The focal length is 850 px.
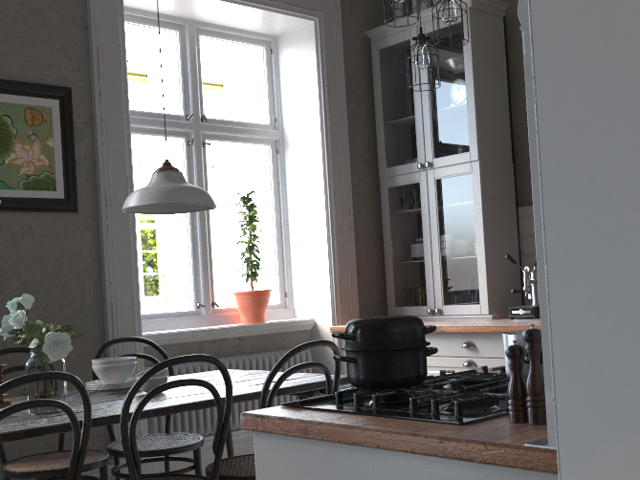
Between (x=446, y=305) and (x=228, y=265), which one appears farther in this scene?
(x=228, y=265)

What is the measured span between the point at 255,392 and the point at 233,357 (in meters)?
1.81

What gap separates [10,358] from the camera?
152 inches

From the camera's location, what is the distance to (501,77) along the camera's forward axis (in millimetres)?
5186

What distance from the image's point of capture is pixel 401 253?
17.8 ft

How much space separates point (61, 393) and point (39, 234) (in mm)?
1374

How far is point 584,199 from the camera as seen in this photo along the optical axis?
112cm

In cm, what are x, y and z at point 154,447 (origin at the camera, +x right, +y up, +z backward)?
(-73, -91, -368)

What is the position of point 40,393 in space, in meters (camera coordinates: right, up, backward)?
(-0.94, -0.52, -2.81)

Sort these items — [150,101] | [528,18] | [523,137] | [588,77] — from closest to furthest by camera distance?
[588,77] < [528,18] < [523,137] < [150,101]

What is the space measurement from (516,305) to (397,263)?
2.65ft

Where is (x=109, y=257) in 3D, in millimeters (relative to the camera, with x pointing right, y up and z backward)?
(-1053, -89, -4225)

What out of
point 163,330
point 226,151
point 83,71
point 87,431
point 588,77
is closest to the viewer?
point 588,77

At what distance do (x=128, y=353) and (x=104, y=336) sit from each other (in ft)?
0.50

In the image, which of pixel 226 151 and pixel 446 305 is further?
pixel 226 151

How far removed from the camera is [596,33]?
1.11m

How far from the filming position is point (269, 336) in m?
5.19

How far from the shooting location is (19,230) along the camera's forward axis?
3960mm

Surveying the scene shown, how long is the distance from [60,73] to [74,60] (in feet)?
0.34

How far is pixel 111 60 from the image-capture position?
4335 mm

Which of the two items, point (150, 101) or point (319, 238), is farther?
point (150, 101)

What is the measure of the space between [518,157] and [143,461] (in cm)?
288

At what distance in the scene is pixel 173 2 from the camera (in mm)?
4851
